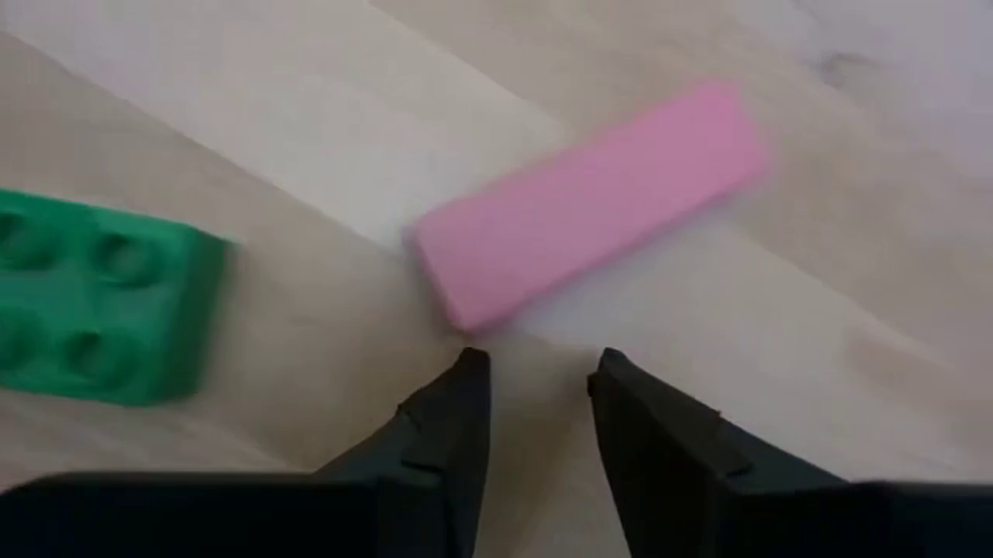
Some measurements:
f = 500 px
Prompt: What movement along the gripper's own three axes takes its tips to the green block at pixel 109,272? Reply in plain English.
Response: 7.2 centimeters left, 2.9 centimeters up and 2.2 centimeters back from the fingertips.

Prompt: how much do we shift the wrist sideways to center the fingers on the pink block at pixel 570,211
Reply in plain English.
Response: 0.4 centimeters right to line up with the pink block at pixel 570,211.

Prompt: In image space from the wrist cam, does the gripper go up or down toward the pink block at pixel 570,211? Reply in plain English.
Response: Move the hand up.

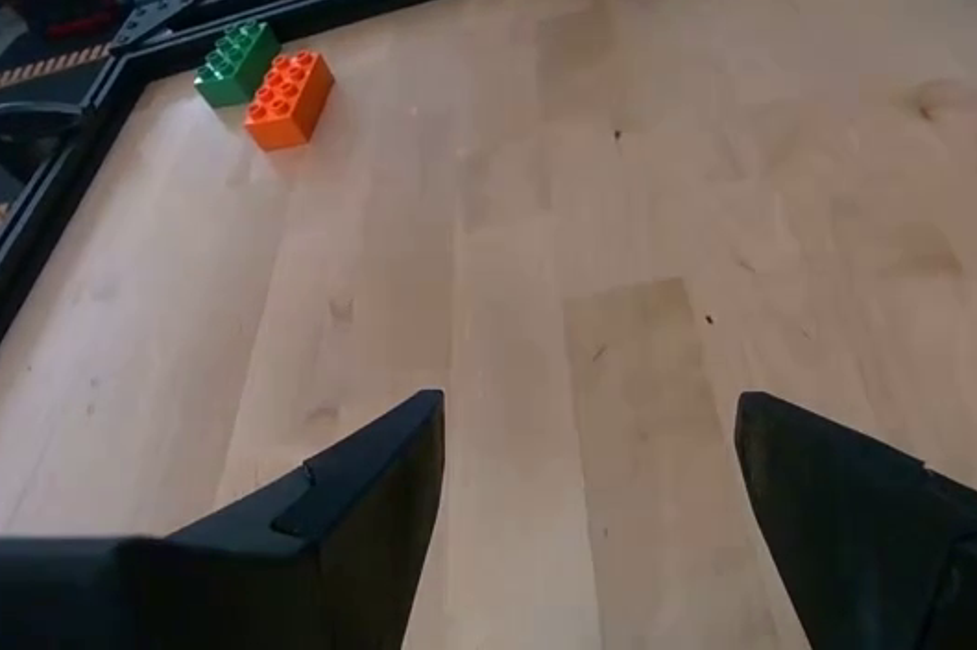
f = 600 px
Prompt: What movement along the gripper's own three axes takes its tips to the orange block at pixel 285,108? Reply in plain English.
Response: 15.5 centimeters left, 5.5 centimeters up and 26.3 centimeters forward from the fingertips.

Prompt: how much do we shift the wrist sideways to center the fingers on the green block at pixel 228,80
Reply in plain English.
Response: 21.1 centimeters left to line up with the green block at pixel 228,80.

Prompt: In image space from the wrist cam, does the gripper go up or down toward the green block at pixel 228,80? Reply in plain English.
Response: Move the hand up.

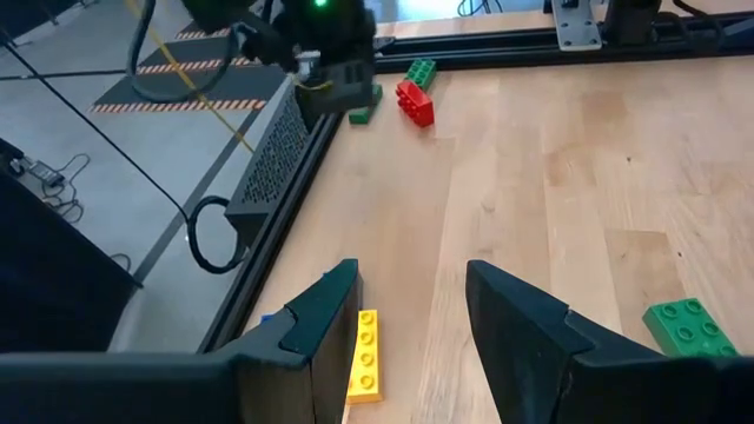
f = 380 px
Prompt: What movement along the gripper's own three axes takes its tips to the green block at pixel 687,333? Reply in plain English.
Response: 19.3 centimeters right, 10.3 centimeters down and 11.2 centimeters forward from the fingertips.

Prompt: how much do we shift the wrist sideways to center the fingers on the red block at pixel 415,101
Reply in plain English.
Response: 3.1 centimeters right to line up with the red block at pixel 415,101.

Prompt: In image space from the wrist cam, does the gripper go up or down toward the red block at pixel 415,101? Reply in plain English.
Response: Move the hand up.

